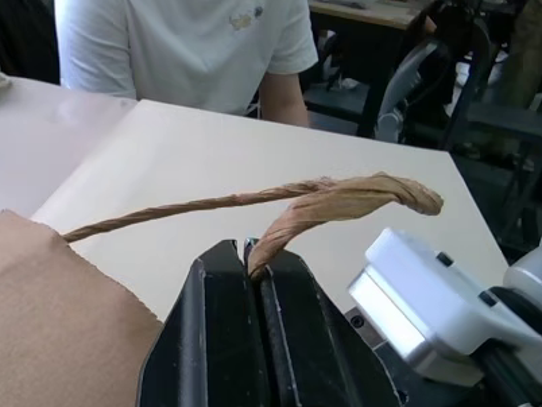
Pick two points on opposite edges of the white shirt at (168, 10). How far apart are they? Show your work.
True span ≈ 40.9 cm
Endpoints: (55, 10), (308, 10)
Span in the image = 308 - 55 = 253 px
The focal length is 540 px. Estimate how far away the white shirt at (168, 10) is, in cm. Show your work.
Distance = focal length × true span / span in the image = 540 × 40.9 / 253 = 87.3 cm
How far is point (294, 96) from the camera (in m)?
0.922
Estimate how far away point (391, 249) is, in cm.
15.6
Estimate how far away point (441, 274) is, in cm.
14.8
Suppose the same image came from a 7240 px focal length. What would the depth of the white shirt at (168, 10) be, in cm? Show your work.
Distance = focal length × true span / span in the image = 7240 × 40.9 / 253 = 1170.4 cm
